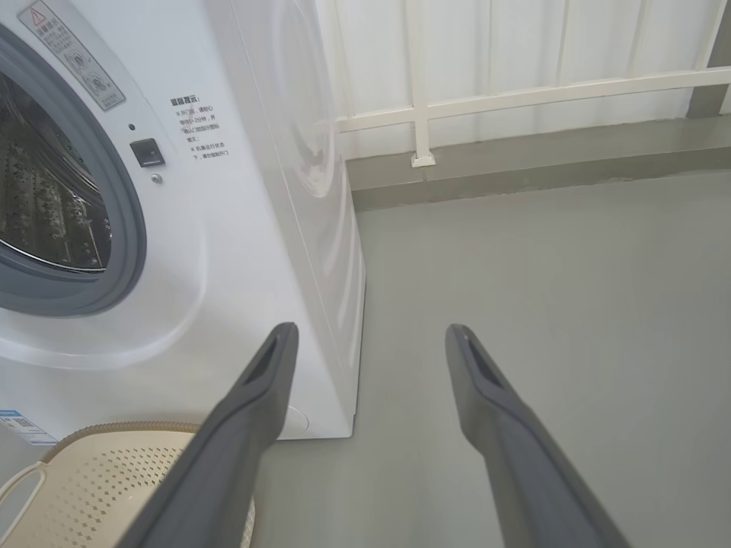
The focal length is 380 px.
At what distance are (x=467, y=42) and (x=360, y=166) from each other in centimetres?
42.4

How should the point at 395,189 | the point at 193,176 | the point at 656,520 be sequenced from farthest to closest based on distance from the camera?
the point at 395,189, the point at 656,520, the point at 193,176

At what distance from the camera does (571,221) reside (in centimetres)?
85.7

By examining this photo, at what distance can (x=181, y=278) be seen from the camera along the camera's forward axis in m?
0.380

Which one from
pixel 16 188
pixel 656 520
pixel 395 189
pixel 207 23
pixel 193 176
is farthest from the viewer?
pixel 395 189

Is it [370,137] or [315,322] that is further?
[370,137]

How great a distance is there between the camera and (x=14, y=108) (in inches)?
21.07

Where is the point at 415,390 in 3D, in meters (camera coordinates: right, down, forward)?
(0.077, 0.184, 0.591)

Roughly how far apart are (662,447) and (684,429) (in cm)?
4.2

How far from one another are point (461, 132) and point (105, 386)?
105.4cm

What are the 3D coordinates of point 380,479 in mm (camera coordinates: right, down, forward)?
(18, 273, 492)

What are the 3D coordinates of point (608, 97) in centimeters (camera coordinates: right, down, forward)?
(68.0, -49.4, 103.8)

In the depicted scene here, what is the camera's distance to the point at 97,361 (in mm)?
459

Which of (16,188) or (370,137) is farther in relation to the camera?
(370,137)

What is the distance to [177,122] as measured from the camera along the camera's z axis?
0.269 meters

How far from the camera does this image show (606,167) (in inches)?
36.77

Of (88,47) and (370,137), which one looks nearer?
(88,47)

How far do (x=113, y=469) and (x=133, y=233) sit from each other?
38.1cm

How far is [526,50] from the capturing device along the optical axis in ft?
3.098

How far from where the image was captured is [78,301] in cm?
41.4

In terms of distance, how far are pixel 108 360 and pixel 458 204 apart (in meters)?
0.845

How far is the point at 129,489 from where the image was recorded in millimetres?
528

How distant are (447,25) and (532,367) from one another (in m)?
0.834
